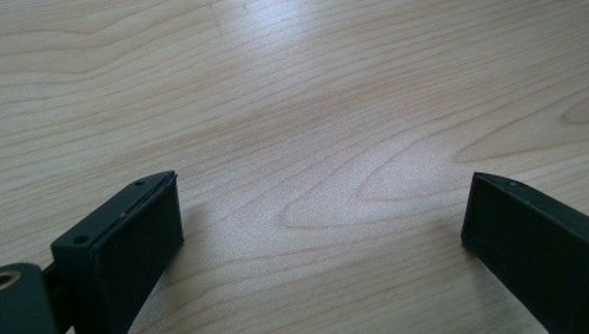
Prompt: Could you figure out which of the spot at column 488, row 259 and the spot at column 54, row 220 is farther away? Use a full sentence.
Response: Of the spot at column 488, row 259 and the spot at column 54, row 220, the one sitting further away is the spot at column 54, row 220.

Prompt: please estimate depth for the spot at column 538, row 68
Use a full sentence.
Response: The spot at column 538, row 68 lies at roughly 130 millimetres from the camera.

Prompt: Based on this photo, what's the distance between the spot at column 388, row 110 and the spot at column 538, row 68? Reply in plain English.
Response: Straight-line distance, the spot at column 388, row 110 to the spot at column 538, row 68: 72 millimetres.

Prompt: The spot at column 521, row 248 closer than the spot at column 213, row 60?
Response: yes

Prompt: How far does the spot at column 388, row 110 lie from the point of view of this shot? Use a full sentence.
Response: The distance between the lens and the spot at column 388, row 110 is 120 millimetres.

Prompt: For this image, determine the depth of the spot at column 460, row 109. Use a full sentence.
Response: Seen from the camera, the spot at column 460, row 109 lies at a depth of 120 millimetres.

